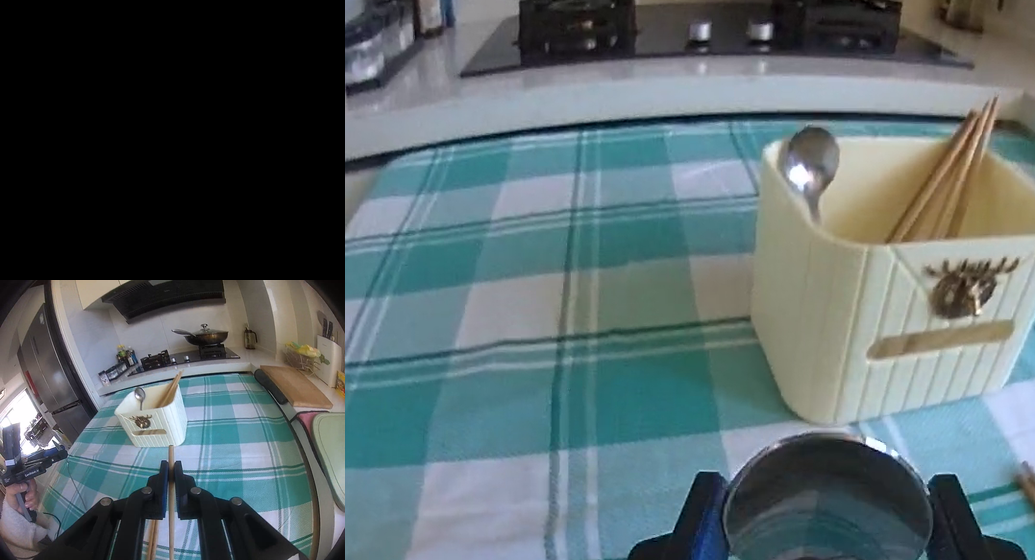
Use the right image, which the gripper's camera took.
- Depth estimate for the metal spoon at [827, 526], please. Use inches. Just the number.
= 4.1
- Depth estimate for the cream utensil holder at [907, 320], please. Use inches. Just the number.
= 11.3
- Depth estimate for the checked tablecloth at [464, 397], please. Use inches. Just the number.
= 13.9
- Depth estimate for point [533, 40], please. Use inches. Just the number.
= 32.5
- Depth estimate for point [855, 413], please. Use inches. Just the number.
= 12.7
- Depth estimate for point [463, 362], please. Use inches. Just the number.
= 14.8
